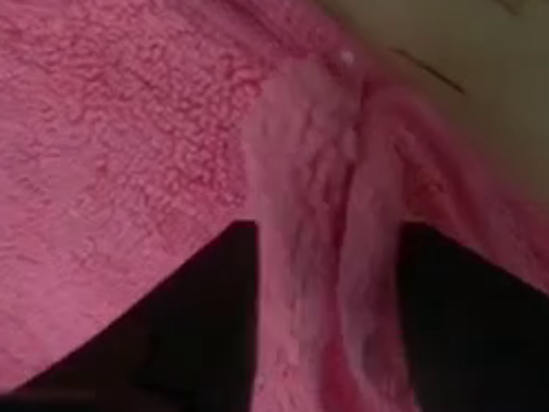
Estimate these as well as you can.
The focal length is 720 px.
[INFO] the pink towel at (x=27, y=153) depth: 15 cm
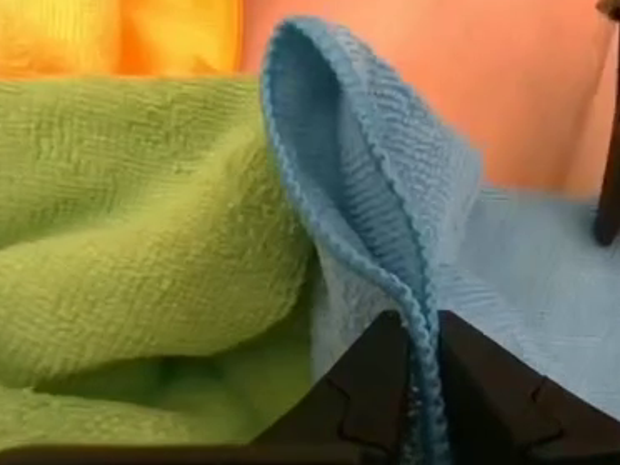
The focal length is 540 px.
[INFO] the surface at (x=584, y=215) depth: 17 cm
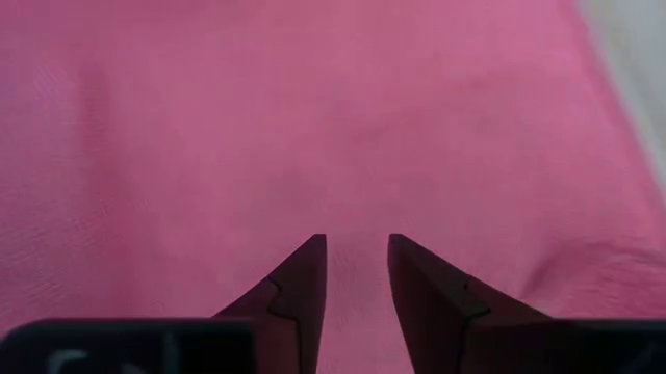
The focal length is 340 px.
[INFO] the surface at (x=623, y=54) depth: 14 cm
